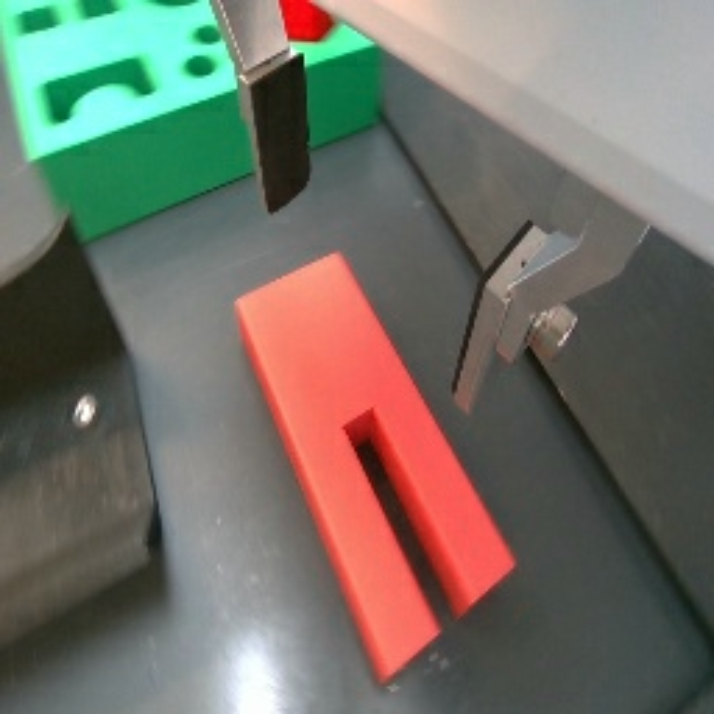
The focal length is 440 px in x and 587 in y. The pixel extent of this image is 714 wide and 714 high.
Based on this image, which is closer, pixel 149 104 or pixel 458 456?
pixel 458 456

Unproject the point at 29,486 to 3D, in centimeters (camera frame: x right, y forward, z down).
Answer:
(-14.5, 19.5, 4.4)

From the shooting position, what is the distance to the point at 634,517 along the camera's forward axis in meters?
0.207

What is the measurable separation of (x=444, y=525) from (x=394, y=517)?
0.104 feet

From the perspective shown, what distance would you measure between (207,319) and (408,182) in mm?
161

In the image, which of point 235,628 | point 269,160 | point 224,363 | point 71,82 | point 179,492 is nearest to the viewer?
point 269,160

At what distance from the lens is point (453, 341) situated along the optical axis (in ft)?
0.835

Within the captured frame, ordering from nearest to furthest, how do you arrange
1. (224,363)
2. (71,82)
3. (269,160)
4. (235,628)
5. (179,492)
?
1. (269,160)
2. (235,628)
3. (179,492)
4. (224,363)
5. (71,82)

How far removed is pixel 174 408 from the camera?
0.739 ft

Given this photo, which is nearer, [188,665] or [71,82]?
[188,665]

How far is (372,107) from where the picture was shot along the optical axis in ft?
1.099

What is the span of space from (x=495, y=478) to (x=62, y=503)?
20.3 cm

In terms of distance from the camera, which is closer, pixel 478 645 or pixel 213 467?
pixel 478 645

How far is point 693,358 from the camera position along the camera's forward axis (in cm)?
19.6

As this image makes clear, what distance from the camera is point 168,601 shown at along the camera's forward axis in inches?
7.27

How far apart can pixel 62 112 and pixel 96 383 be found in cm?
15.0

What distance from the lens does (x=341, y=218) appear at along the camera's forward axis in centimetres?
29.5

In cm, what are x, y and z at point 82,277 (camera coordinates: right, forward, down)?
(-12.0, 19.4, -2.7)

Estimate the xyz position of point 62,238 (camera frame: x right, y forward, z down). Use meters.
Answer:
(-0.119, 0.179, -0.037)

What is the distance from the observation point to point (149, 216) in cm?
28.6

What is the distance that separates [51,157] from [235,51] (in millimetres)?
159

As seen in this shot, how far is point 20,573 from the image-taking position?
177 millimetres

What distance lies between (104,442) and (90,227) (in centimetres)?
11.9
